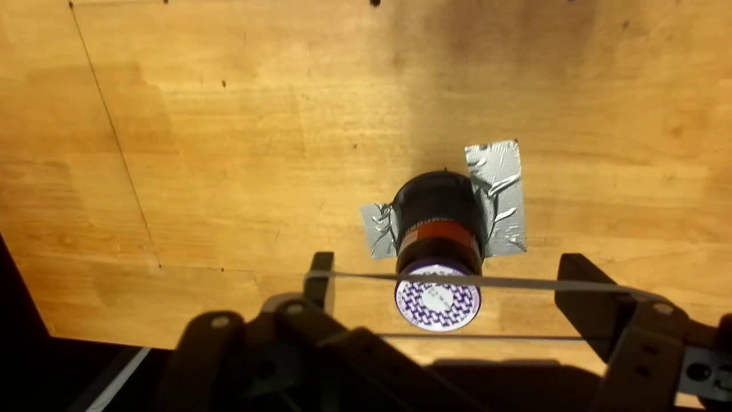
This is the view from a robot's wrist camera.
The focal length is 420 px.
distance camera the brown cup at column 438, row 232
Report lengths in m.
=> 0.344 m
Between the spot at column 4, row 146 and the spot at column 281, row 343, which is further from where the shot was taken?
=> The spot at column 4, row 146
What's the difference between how far the spot at column 587, row 249 is and how far the spot at column 604, row 27 is from the camera (m)?
=> 0.092 m
What's the distance from my viewpoint to the spot at column 343, row 253 (m)?
=> 0.486 m
distance from camera to the spot at column 289, row 183 (m)?
=> 0.456 m
Are the camera and the spot at column 277, row 328 separated by more than 0.2 m? Reply YES or NO.
=> NO
